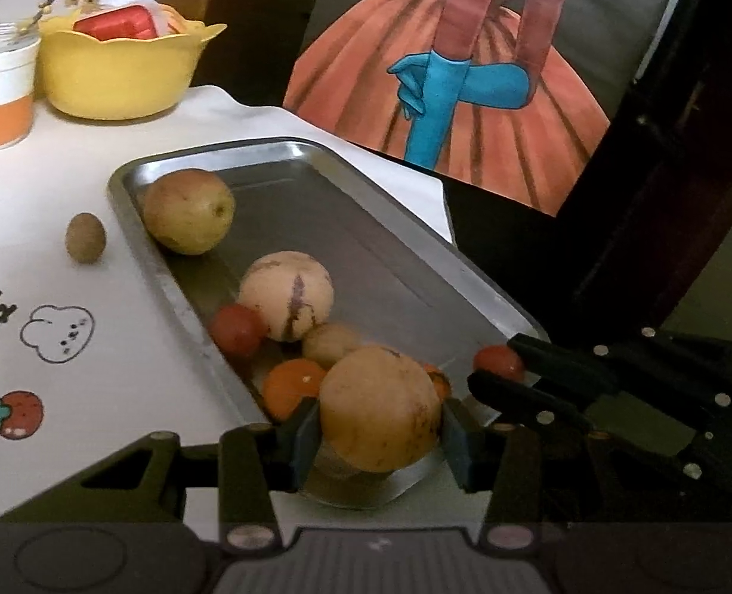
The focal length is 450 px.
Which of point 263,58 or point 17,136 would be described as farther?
point 263,58

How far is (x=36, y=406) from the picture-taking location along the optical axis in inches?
5.84

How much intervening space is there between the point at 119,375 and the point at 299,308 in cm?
9.2

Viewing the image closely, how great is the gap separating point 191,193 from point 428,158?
0.634 meters

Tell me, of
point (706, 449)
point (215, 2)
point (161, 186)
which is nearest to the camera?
point (706, 449)

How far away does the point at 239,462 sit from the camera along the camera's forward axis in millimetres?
90

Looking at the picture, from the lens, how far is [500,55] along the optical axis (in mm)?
663

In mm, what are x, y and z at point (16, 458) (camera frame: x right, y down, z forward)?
(-141, 64, 127)

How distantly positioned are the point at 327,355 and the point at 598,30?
78.6cm

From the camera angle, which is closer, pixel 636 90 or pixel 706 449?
pixel 706 449

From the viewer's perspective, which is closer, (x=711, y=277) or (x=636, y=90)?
(x=711, y=277)

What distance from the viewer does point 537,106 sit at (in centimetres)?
71.9

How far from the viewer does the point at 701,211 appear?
1.961 ft

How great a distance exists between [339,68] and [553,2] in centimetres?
40.2

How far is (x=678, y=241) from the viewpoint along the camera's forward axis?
25.62 inches

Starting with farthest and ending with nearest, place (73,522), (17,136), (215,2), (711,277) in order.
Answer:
(711,277), (215,2), (17,136), (73,522)

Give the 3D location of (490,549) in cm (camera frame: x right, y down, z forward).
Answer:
(1.7, 3.6, 5.3)

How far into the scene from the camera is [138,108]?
1.185 feet

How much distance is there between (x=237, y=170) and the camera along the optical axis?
351 millimetres

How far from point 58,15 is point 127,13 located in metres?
0.137

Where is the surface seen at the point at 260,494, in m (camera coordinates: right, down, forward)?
(-0.020, 0.037, 0.075)

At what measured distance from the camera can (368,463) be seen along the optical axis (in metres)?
0.146

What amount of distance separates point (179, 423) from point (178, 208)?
0.386 ft
